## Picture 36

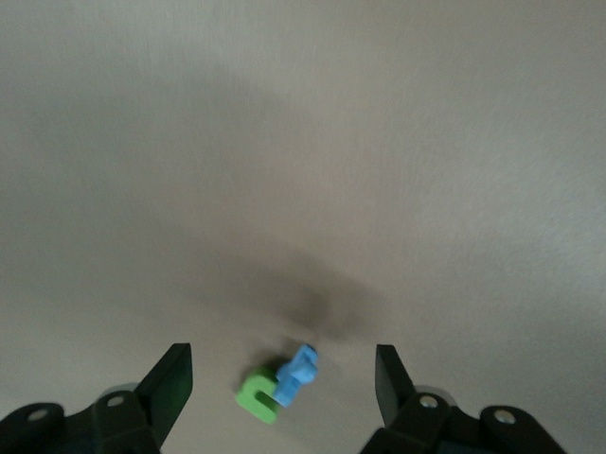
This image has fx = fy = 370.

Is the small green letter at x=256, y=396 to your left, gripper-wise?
yes
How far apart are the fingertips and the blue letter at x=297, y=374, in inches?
0.6 in
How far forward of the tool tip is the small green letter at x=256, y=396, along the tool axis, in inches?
0.9 in
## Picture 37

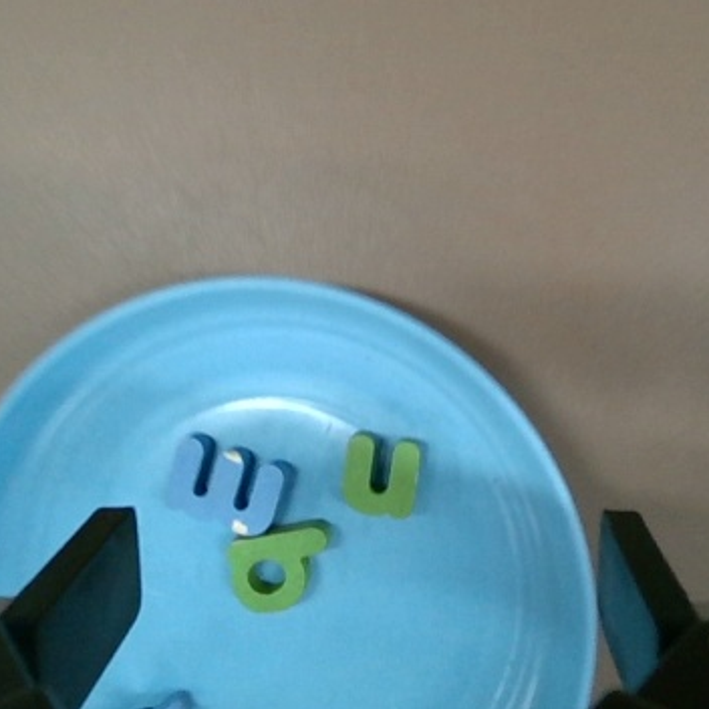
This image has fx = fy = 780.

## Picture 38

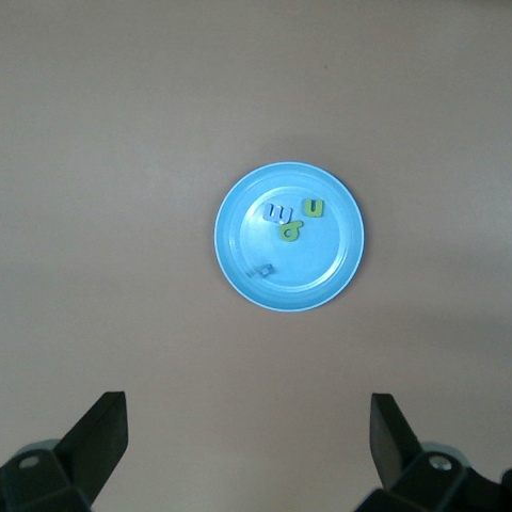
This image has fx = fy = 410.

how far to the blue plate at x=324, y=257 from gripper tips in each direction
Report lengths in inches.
right: 3.1 in / up: 1.2 in / forward: 15.9 in
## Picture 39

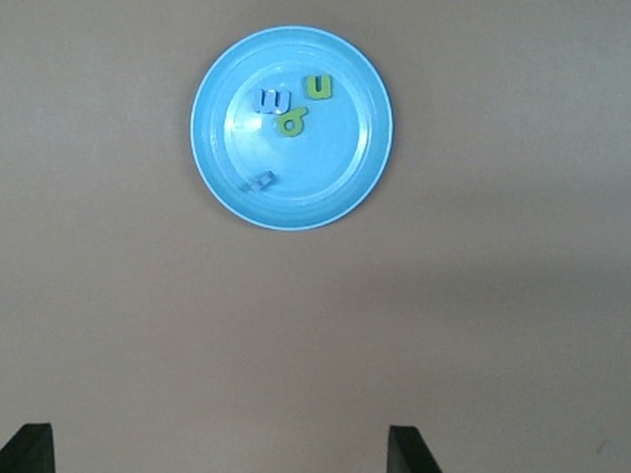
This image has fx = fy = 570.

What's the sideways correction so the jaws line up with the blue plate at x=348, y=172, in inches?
right: 4.1 in
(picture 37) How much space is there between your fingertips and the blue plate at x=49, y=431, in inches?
5.2 in
